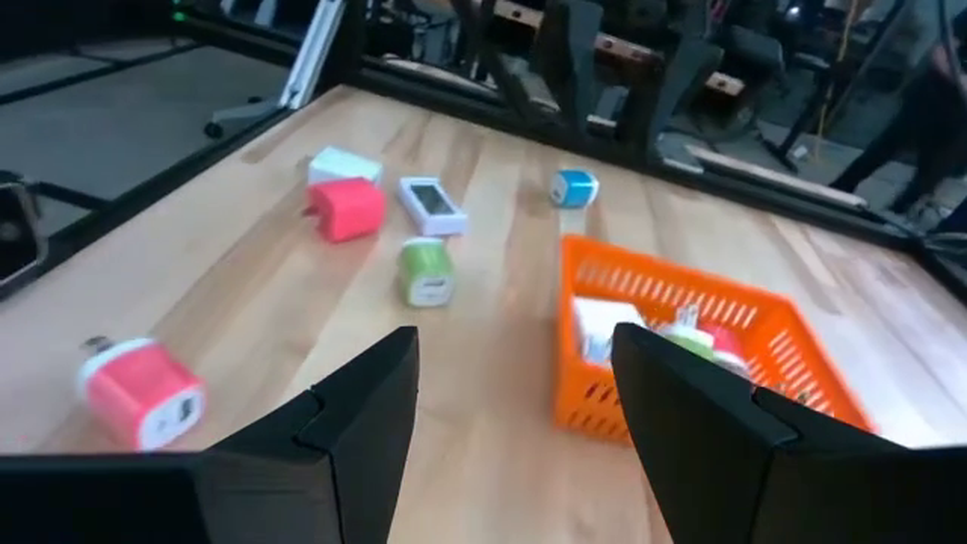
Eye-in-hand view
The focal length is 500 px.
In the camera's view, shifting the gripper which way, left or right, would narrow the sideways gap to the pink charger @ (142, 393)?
left
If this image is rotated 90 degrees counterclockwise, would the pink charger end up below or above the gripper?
below
